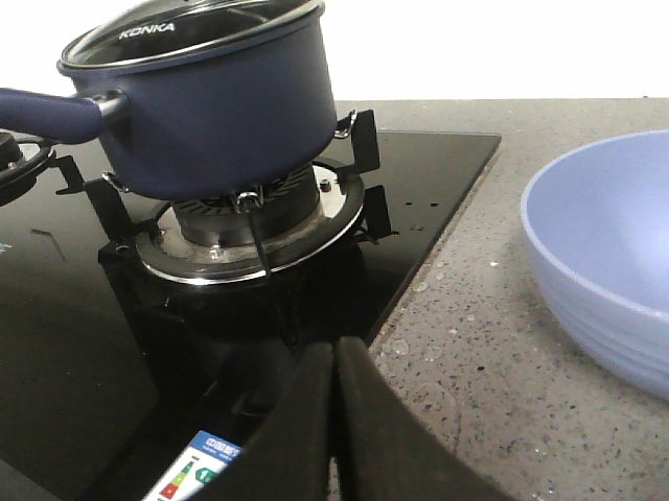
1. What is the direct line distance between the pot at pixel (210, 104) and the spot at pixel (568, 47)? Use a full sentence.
The pot at pixel (210, 104) and the spot at pixel (568, 47) are 383 mm apart.
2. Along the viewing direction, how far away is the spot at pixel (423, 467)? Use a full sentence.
The camera is separated from the spot at pixel (423, 467) by 67 mm.
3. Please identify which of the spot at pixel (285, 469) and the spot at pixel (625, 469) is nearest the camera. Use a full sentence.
In the comparison between the spot at pixel (285, 469) and the spot at pixel (625, 469), the closer to the camera is the spot at pixel (285, 469).
